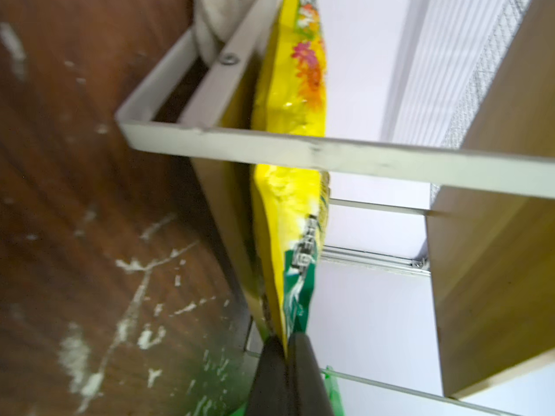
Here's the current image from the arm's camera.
I want to know how far the point at (549, 389) is from the camera.
Answer:
about 78.2cm
the camera and the point at (145, 217) more than 25cm apart?
Answer:
no
What distance is the point at (155, 410) from the camera at?
Answer:
about 15.6cm
Which is farther from the spot the photo was taken from, the point at (174, 224) or the point at (499, 5)?
Answer:
the point at (499, 5)
What distance separates the point at (537, 222) from the camera?
Answer:
about 17.9cm
